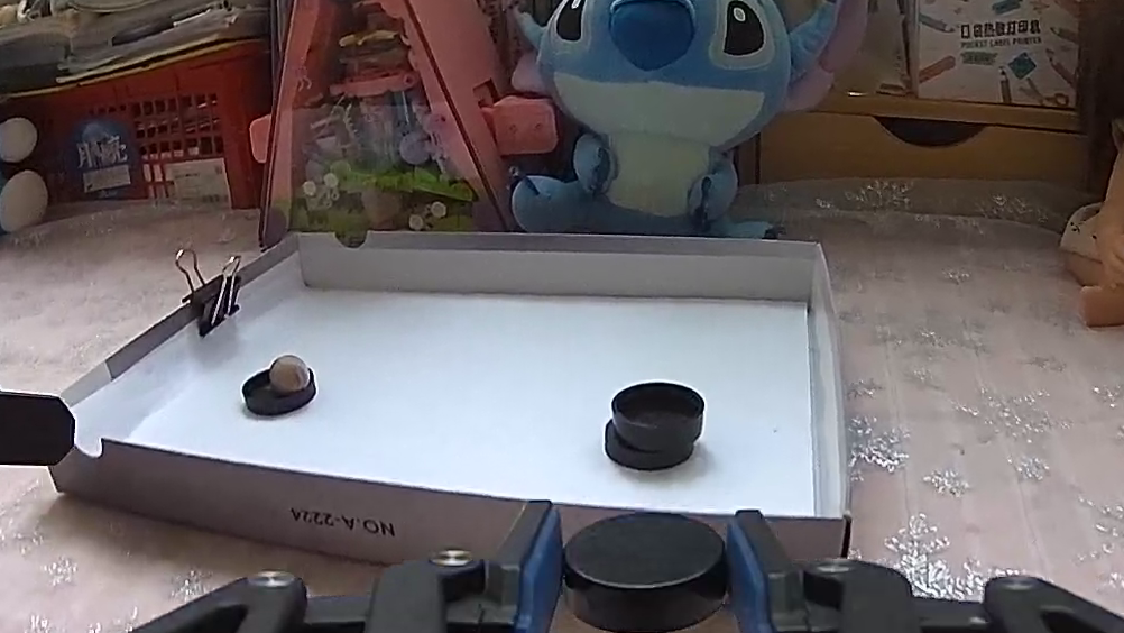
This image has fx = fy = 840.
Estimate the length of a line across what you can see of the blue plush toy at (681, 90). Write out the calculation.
True size ≈ 19.7 cm
Endpoints: (516, 85), (823, 95)
Size in the image = √((823 − 516)² + (95 − 85)²) = 307 px
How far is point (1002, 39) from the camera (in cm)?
51.0
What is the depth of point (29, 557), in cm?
24.2
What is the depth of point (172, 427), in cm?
32.4
